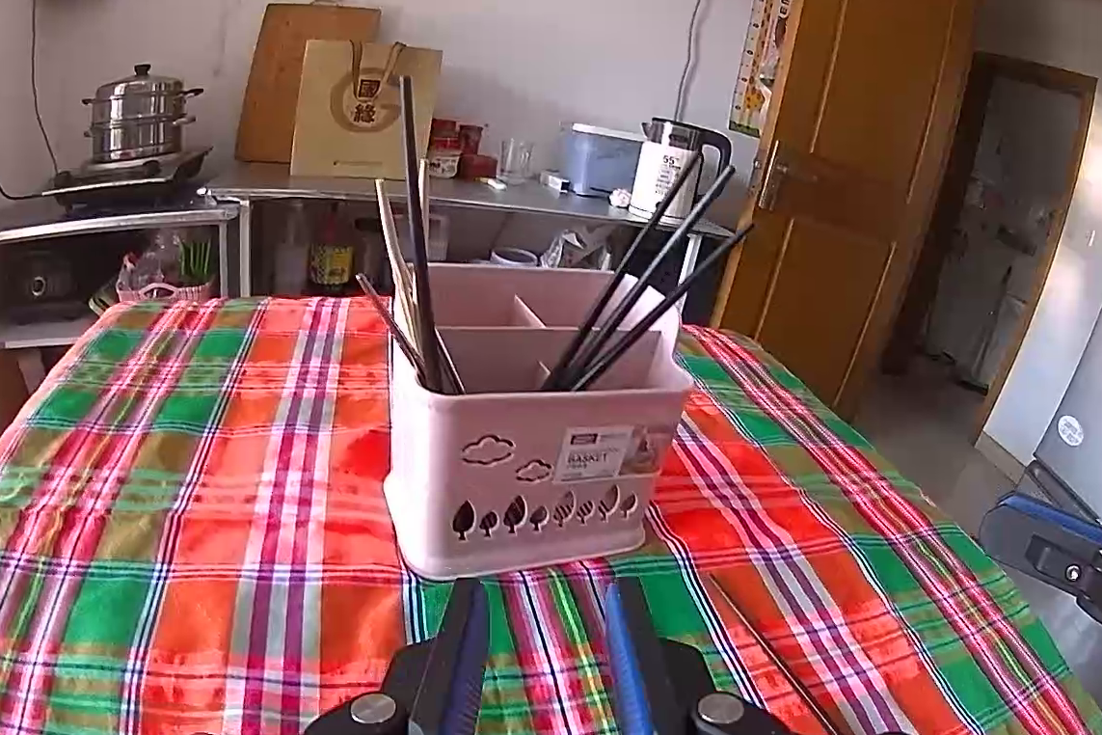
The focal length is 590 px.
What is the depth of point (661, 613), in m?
0.313
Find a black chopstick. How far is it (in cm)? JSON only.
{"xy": [583, 335], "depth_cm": 27.3}
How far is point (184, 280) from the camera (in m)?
1.032
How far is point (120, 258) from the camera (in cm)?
103.6
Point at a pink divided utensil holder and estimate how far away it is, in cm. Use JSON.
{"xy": [502, 478], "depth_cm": 29.0}
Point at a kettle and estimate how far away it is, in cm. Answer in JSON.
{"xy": [668, 143], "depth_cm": 118.6}
